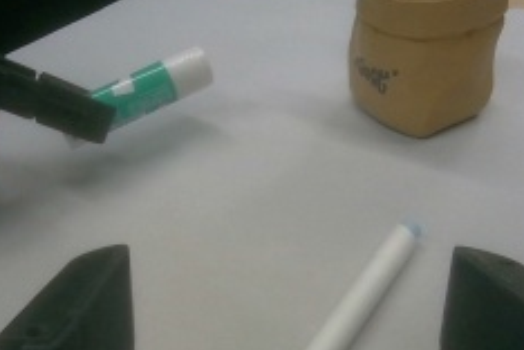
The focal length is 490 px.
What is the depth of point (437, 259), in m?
0.215
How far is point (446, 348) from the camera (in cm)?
10.0
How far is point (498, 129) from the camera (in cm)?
27.5
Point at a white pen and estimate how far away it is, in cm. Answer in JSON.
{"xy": [337, 337], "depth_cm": 18.6}
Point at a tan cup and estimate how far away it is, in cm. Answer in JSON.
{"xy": [426, 48], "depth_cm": 24.1}
